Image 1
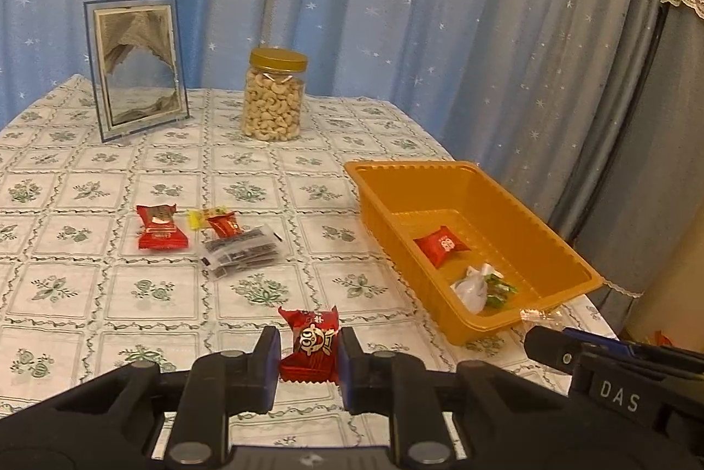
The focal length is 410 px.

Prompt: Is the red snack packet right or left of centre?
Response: left

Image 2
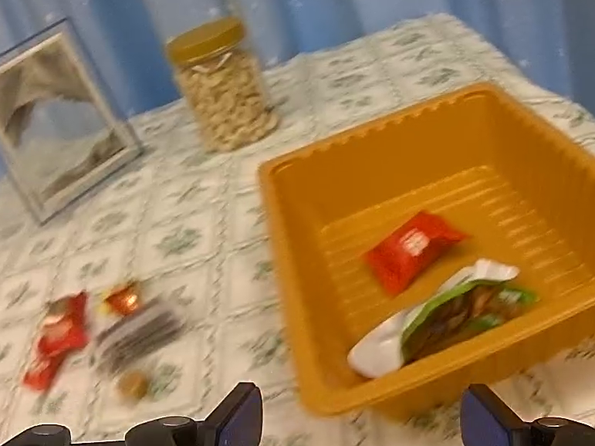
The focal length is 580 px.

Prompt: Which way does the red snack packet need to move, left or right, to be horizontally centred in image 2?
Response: left

